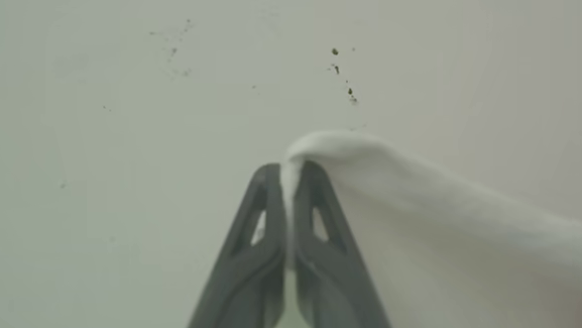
### How far is the spot at pixel (127, 217) from me, looking through this camera (centimetres)? Return JSON.
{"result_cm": 26.2}

### How far is the spot at pixel (161, 128) from me, looking through this camera (centimetres)? Return JSON.
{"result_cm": 26.8}

### How far is the spot at pixel (9, 310) from me, looking through this camera (centimetres)? Return JSON.
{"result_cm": 26.8}

### How far is the spot at pixel (231, 14) from me, looking through this camera (centimetres)? Return JSON.
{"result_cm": 28.7}

### How far is the spot at pixel (90, 272) from me, looking through this camera (centimetres)? Return JSON.
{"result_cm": 25.9}

